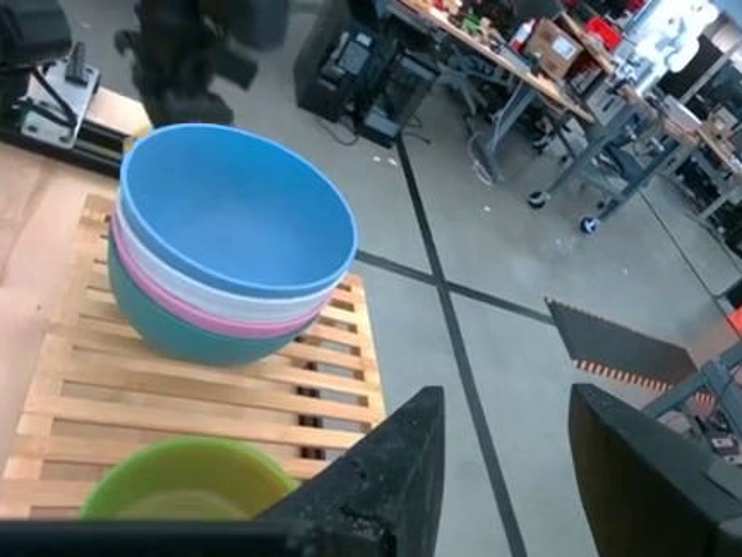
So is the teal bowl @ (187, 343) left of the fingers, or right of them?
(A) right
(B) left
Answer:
(B) left
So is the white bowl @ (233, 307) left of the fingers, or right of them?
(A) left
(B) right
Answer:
(A) left
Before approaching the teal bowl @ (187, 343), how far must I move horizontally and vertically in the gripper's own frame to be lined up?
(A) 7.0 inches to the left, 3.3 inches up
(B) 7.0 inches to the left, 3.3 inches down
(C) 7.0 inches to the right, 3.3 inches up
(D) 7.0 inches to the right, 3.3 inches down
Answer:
(B) 7.0 inches to the left, 3.3 inches down
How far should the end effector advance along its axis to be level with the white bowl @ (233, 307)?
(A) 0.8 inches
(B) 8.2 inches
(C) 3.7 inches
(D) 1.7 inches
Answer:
(B) 8.2 inches
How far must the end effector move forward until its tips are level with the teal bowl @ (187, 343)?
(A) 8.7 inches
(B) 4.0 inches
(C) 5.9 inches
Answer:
(A) 8.7 inches
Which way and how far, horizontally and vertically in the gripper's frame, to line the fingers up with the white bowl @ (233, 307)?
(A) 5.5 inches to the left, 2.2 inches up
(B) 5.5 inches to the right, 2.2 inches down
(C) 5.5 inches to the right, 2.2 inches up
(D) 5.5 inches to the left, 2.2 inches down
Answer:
(D) 5.5 inches to the left, 2.2 inches down
